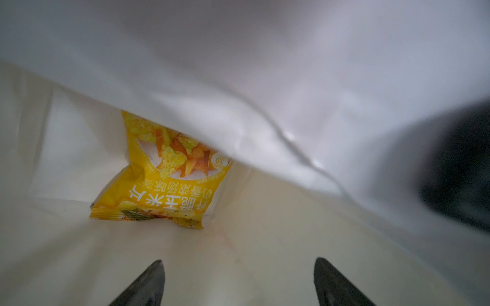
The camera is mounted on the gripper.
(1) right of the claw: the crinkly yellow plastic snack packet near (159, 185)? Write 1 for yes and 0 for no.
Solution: 0
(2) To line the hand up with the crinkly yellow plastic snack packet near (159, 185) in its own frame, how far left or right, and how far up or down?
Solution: Move 111 millimeters to the left and 44 millimeters down.
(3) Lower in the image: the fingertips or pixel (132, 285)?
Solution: In the image, pixel (132, 285) appears lower than the fingertips.
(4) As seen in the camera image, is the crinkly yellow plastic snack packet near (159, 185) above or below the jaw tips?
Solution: The crinkly yellow plastic snack packet near (159, 185) appears above the jaw tips in the camera image.
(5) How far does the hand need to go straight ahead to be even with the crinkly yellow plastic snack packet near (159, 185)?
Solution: 148 millimeters ahead.
